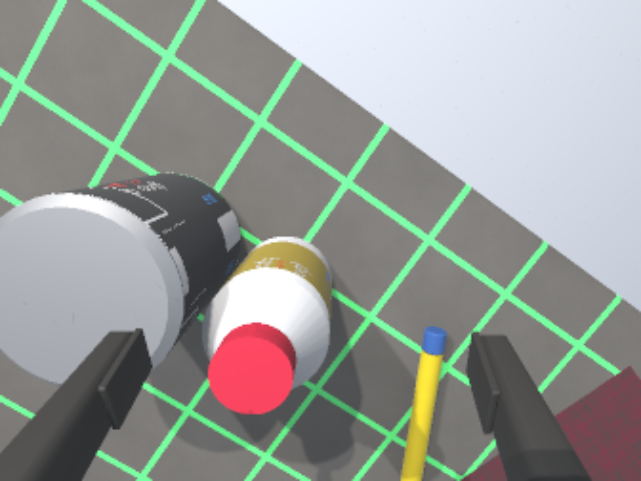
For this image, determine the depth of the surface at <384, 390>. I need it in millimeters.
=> approximately 293mm
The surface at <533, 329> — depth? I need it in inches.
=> approximately 11.0in
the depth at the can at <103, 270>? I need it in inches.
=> approximately 6.6in
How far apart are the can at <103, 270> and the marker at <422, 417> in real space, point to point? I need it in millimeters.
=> approximately 202mm
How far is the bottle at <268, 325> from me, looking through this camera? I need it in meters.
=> approximately 0.177m
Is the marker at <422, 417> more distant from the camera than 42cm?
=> no
